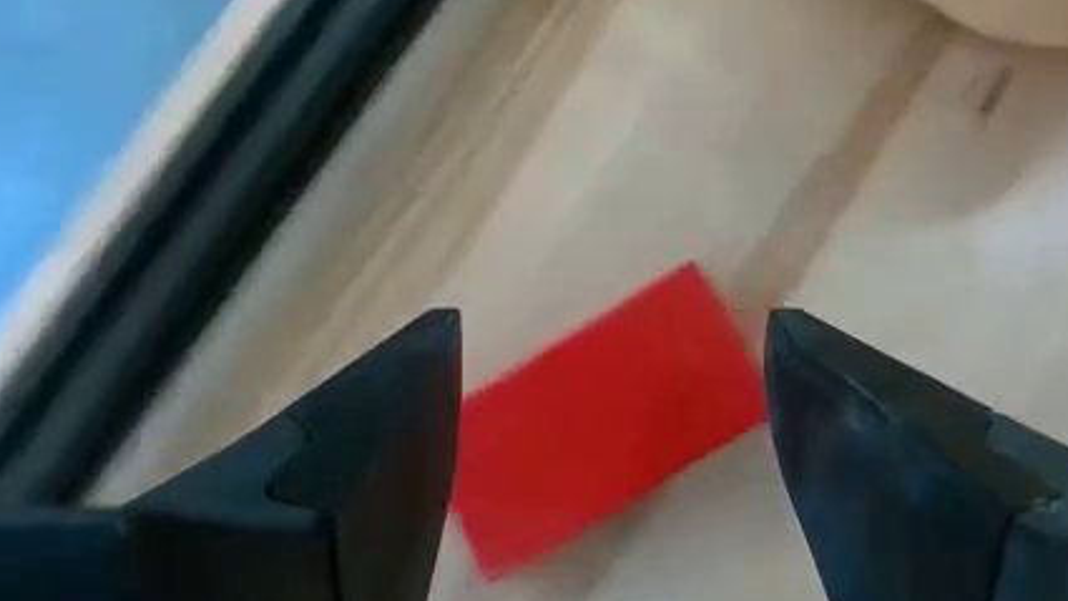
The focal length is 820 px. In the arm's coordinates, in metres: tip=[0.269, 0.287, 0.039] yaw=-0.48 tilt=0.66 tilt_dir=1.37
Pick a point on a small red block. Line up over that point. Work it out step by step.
Small red block: pixel (604, 416)
Where the gripper would land: (650, 372)
Offset right in the image: about -0.008 m
Offset up in the image: about -0.008 m
Image right, in the arm's axes = (cos(yaw), sin(yaw)) = (cos(-0.48), sin(-0.48)) = (0.887, -0.462)
Image up, in the arm's axes = (-sin(yaw), cos(yaw)) = (0.462, 0.887)
Move = offset right * image right + offset up * image up = -0.008 * (0.887, -0.462) + (-0.008) * (0.462, 0.887) = (-0.011, -0.003) m
Goal = tip + move = (0.269, 0.287) + (-0.011, -0.003) = (0.258, 0.284) m
Distance to move = sqrt((-0.011)^2 + (-0.003)^2) = 0.011 m
Lined up before moving (within 0.02 m)? 0.011 < 0.02, so yes
